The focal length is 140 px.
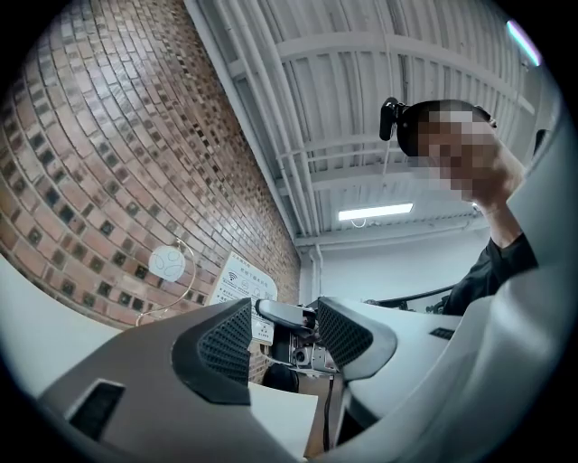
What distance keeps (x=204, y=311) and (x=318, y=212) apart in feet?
9.398

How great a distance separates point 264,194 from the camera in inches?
61.34

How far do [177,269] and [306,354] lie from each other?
45.9 centimetres

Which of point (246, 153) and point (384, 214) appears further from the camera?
point (384, 214)

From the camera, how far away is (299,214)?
2323mm

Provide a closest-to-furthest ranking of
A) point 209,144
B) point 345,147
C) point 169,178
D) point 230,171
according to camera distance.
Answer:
1. point 169,178
2. point 209,144
3. point 230,171
4. point 345,147

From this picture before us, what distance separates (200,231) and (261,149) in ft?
5.017

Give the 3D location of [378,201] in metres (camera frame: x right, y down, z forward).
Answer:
(1.853, -0.534, 2.334)

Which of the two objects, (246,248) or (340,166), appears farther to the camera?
(340,166)

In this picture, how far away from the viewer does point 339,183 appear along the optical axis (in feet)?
6.251

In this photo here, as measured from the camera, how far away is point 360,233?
276.3 centimetres

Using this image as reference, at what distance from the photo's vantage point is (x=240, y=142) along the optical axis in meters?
1.118

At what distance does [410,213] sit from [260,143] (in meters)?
3.326

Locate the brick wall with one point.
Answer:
(81, 164)

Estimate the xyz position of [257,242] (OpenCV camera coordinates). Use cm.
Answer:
(-26.0, 14.2, 133.1)

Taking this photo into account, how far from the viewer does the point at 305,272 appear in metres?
3.223

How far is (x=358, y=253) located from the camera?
299.7cm

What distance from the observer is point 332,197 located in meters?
2.451

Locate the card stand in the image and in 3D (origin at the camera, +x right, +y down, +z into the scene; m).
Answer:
(236,288), at (-0.073, 0.091, 0.193)
